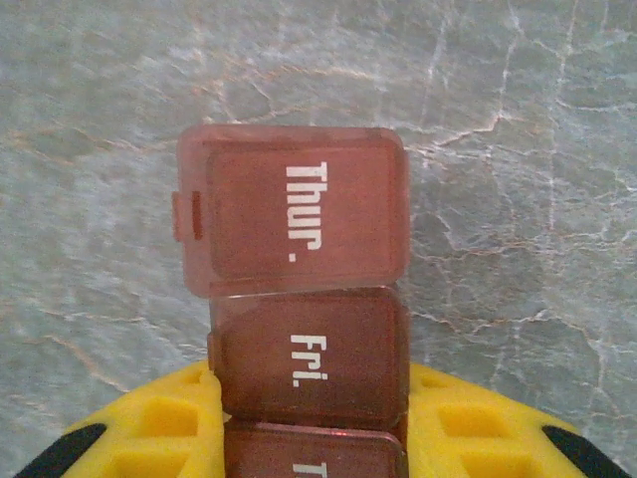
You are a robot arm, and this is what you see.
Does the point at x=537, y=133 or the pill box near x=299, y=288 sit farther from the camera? point at x=537, y=133
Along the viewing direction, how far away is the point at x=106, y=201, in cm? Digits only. 17.9
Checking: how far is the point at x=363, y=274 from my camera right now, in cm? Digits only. 7.2
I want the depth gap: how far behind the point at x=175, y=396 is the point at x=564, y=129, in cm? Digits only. 3.7
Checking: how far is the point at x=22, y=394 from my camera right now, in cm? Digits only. 20.8
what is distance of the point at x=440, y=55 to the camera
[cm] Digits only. 12.1
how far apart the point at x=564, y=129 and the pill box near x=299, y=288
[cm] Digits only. 9.0
